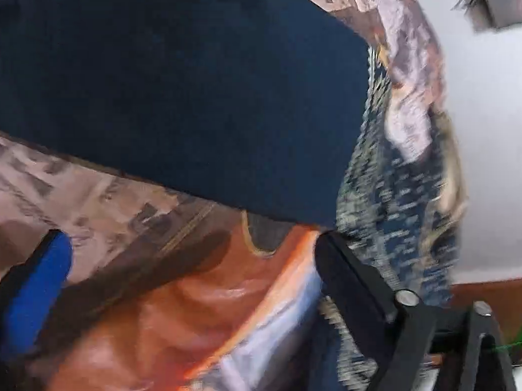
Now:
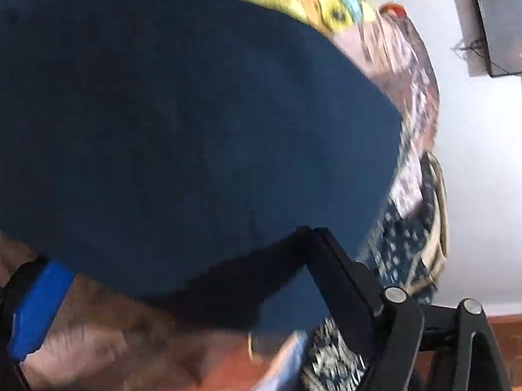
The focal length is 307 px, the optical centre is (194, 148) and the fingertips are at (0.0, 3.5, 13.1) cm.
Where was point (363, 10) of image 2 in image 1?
out of view
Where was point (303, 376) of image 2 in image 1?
[321, 307]
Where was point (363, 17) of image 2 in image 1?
out of view
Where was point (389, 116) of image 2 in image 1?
[352, 41]
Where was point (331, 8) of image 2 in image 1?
out of view
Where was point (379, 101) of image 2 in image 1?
[337, 31]
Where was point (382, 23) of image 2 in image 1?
out of view
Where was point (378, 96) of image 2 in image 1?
[336, 27]
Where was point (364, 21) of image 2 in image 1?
out of view
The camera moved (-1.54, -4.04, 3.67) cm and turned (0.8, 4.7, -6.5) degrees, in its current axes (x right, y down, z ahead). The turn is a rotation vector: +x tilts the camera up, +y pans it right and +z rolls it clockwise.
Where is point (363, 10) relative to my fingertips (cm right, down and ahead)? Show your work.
Match in image 1: out of view, so can't triangulate
Depth ≈ 17.9 cm
Right of the camera ≈ 12.1 cm
Down from the camera ≈ -9.9 cm
Offset = (right, down, depth) - fingertips = (12.1, -9.9, 17.9) - (0.0, 3.5, 13.1) = (12.1, -13.4, 4.8) cm
Between the fingers? no
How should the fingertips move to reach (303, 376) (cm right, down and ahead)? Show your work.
Match in image 1: (321, 307)
Lens distortion: too large to triangulate
Depth ≈ 19.7 cm
Right of the camera ≈ 9.4 cm
Down from the camera ≈ 19.6 cm
Offset = (right, down, depth) - fingertips = (9.4, 19.6, 19.7) - (0.0, 3.5, 13.1) = (9.4, 16.1, 6.6) cm
Between the fingers? no
